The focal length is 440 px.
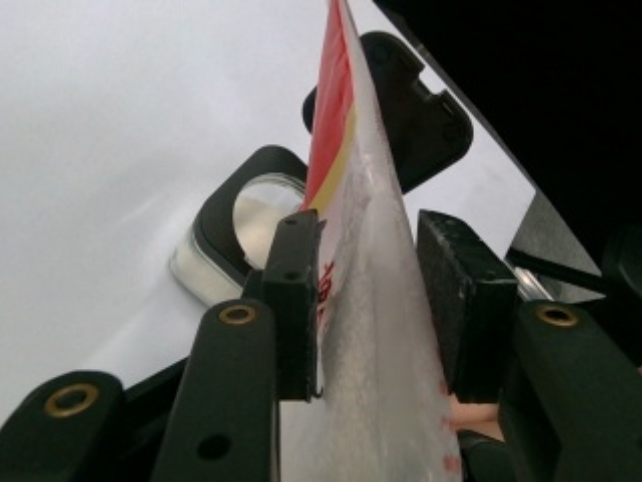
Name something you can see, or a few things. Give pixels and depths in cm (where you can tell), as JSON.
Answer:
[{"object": "container", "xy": [241, 215], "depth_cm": 21.9}, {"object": "bag", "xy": [372, 332]}]

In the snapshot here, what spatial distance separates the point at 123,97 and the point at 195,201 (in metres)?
0.08

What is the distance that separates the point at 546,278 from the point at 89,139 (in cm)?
154.4

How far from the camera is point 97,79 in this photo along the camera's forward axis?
282mm

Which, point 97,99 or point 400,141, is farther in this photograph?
point 97,99

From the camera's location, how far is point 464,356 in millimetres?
81

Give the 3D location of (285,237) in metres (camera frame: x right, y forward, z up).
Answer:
(-0.008, 0.097, 0.001)

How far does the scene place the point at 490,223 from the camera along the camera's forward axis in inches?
16.52

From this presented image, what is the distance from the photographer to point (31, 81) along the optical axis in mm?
262

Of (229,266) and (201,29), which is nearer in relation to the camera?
(229,266)

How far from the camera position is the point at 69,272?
24.4 cm

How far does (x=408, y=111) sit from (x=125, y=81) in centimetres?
19.9

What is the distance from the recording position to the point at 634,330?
1.212 ft

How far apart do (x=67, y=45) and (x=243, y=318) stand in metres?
0.29

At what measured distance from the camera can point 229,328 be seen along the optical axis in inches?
2.84

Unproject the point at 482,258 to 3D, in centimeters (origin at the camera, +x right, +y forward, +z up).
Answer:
(3.2, 8.6, -0.3)

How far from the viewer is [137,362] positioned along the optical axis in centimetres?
24.8

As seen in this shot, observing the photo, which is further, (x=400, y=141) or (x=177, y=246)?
(x=177, y=246)
